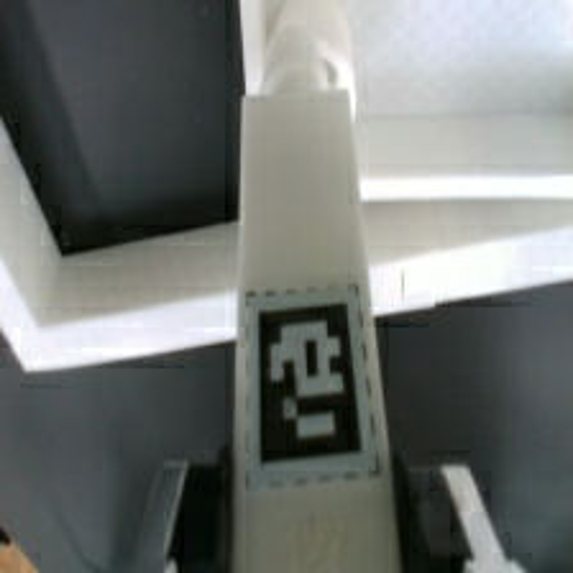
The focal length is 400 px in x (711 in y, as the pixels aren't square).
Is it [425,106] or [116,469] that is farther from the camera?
[116,469]

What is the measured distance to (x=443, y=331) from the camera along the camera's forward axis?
0.25 metres

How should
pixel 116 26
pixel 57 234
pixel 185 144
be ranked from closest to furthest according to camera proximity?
pixel 116 26 → pixel 185 144 → pixel 57 234

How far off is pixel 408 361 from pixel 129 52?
19.0 cm

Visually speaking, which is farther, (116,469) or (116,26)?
(116,469)

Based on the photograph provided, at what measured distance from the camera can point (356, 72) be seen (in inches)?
7.03

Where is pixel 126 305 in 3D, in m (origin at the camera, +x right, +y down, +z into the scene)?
(-0.084, 0.007, 0.207)

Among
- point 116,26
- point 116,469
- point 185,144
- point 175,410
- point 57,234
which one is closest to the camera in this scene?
point 116,26

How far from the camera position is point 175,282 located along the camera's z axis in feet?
0.68

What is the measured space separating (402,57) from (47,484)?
0.34 metres

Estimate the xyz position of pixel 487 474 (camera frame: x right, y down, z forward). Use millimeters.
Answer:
(154, 85, 318)

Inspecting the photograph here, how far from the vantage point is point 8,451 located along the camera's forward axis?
32.2 cm

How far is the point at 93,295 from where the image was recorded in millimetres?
214

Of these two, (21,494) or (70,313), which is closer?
(70,313)

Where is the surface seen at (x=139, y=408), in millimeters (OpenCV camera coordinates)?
(-109, 51, 292)

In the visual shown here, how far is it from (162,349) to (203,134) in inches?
2.68

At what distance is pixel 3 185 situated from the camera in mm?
194

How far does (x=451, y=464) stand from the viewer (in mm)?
313

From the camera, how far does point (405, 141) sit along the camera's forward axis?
0.595 ft

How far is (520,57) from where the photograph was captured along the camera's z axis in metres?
0.17

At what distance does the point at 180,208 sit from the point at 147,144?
25mm

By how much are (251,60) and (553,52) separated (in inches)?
5.05

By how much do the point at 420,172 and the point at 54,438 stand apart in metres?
0.29
